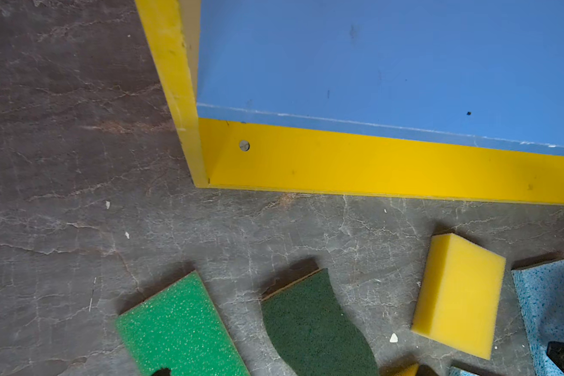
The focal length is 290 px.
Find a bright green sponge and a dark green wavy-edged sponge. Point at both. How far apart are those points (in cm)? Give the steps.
Bright green sponge: at (191, 359), depth ≈ 22.7 cm
Dark green wavy-edged sponge: at (317, 346), depth ≈ 24.6 cm
Gap across the image ≈ 10.0 cm
Depth gap = 24.6 − 22.7 = 1.9 cm
Straight-line distance = √(gap across the image² + depth gap²) = √(10.0² + 1.9²) = 10.2 cm
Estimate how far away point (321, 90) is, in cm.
14.7
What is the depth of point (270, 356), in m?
0.26
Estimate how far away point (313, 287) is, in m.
0.26
